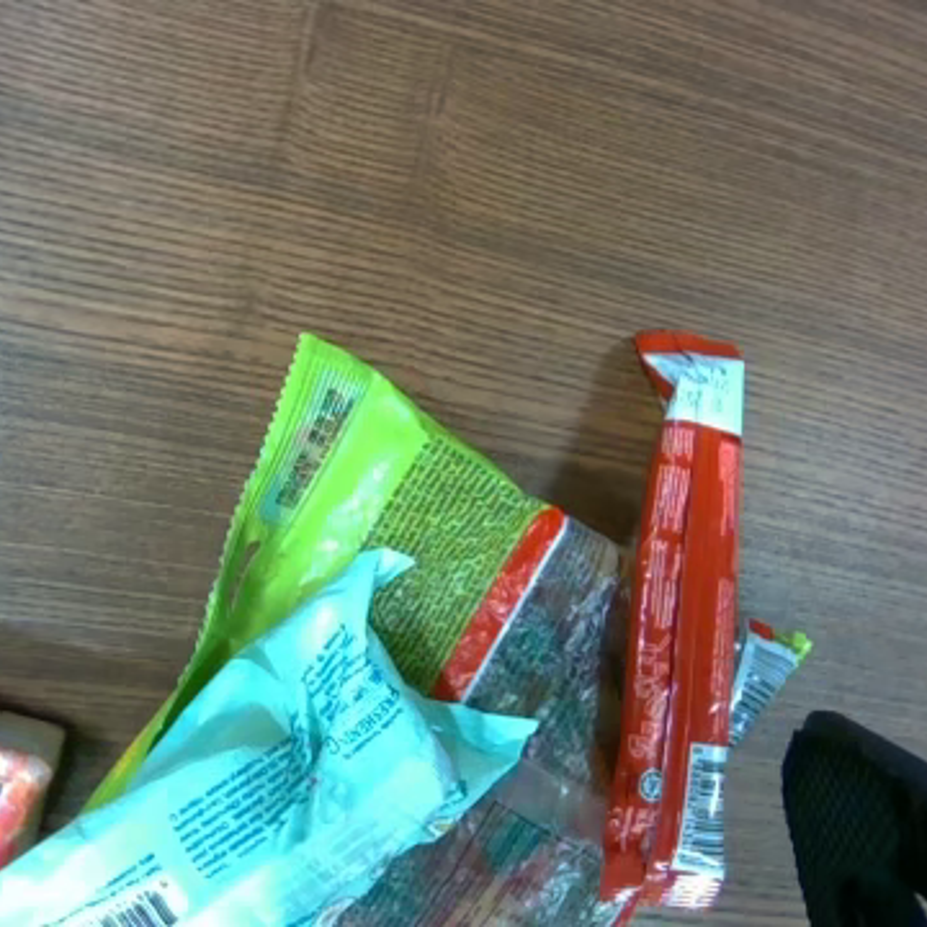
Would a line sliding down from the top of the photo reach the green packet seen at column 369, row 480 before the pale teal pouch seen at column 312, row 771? yes
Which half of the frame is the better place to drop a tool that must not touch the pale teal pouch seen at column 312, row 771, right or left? right
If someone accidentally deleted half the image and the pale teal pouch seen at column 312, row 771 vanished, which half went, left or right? left
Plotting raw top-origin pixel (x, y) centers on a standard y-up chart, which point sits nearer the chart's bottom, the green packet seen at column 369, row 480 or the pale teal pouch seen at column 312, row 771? the green packet
